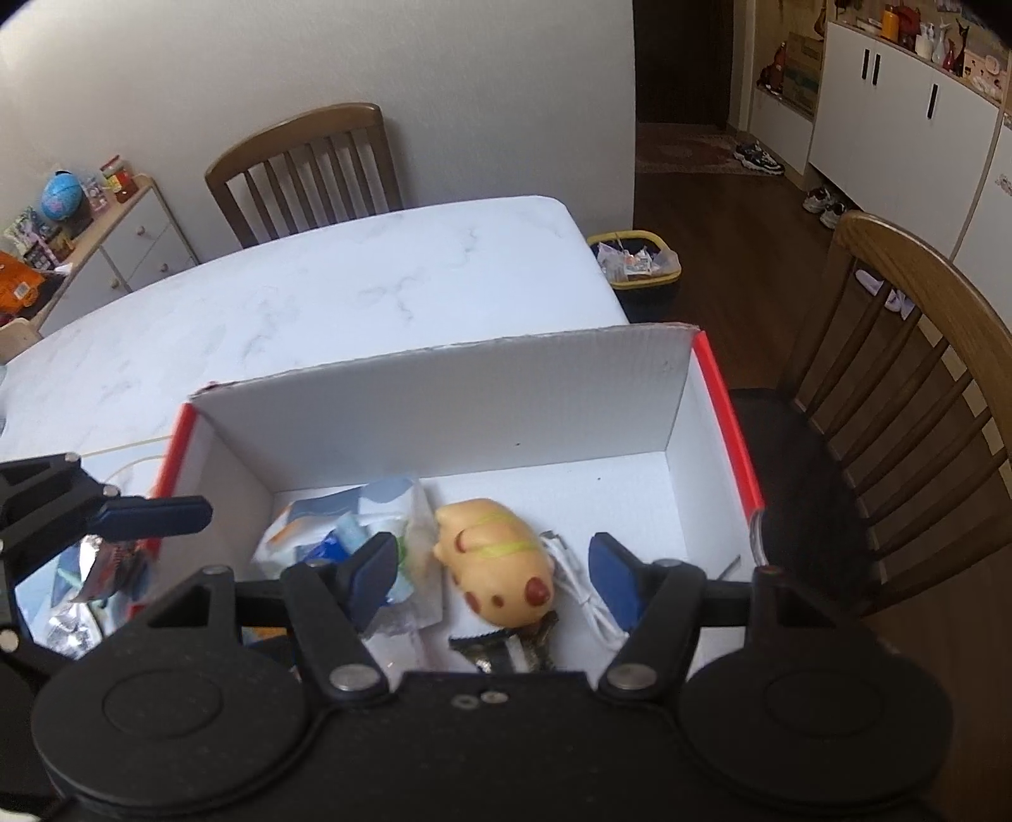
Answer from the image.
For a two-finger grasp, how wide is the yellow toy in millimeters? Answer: About 45mm, judging by the image.
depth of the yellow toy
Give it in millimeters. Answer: About 217mm.
